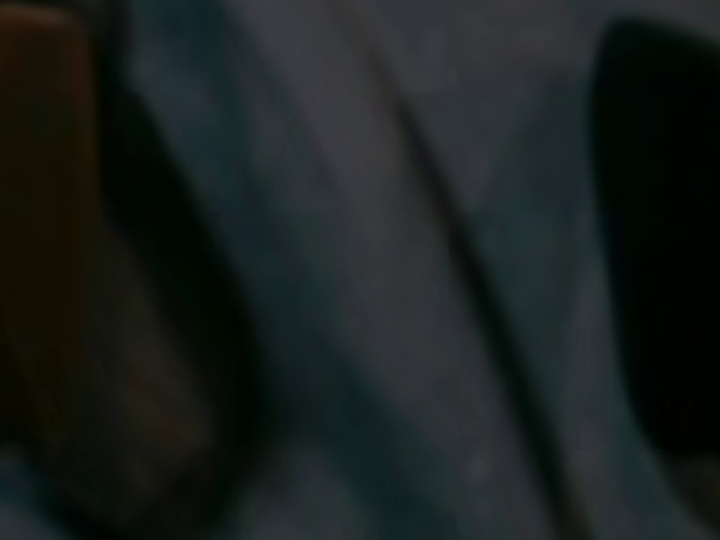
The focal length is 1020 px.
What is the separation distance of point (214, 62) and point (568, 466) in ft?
0.178

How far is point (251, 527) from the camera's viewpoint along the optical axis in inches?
4.09

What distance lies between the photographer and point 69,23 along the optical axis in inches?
3.69

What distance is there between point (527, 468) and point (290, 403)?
0.025 meters

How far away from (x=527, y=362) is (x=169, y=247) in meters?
0.039

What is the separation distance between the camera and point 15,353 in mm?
82

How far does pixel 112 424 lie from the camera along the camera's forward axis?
0.339ft

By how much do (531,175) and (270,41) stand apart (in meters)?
0.030

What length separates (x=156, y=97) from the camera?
10.2 cm

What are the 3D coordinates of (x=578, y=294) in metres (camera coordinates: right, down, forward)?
(0.022, 0.002, 0.106)

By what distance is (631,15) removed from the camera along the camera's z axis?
0.347 ft

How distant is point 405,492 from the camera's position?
0.103 m

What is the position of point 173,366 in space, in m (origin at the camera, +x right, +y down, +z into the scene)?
(-0.019, 0.010, 0.105)

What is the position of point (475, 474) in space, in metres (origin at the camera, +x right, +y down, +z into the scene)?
(0.011, 0.020, 0.102)

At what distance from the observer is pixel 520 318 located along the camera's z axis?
0.349 feet

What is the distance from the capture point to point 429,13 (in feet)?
0.341

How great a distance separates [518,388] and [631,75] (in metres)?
0.033

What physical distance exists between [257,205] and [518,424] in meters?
0.034
